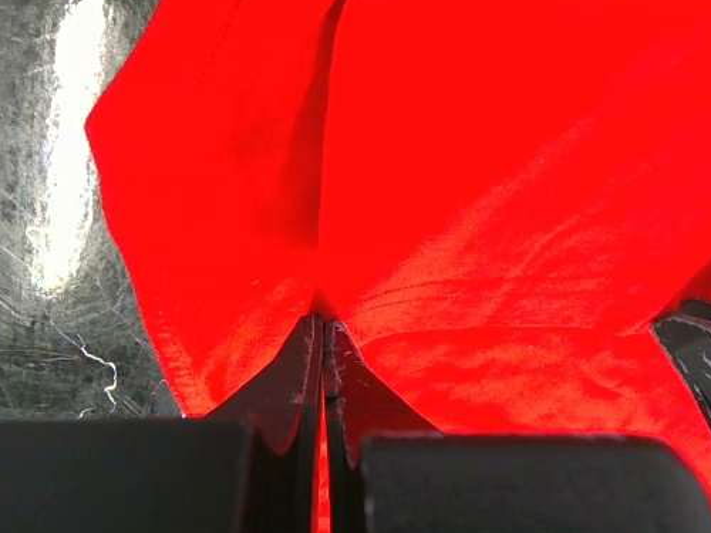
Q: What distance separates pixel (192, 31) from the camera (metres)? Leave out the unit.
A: 0.134
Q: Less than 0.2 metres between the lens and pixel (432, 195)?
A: yes
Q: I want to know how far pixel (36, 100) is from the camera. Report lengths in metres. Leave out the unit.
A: 0.136
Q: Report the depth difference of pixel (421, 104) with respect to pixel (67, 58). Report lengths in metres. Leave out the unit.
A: 0.025
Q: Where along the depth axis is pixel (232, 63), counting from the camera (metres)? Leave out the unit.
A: 0.139
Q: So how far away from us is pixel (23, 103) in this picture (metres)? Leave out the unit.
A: 0.135
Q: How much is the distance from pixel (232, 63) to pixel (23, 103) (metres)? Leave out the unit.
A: 0.054
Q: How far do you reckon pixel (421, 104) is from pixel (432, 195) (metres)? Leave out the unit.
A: 0.029
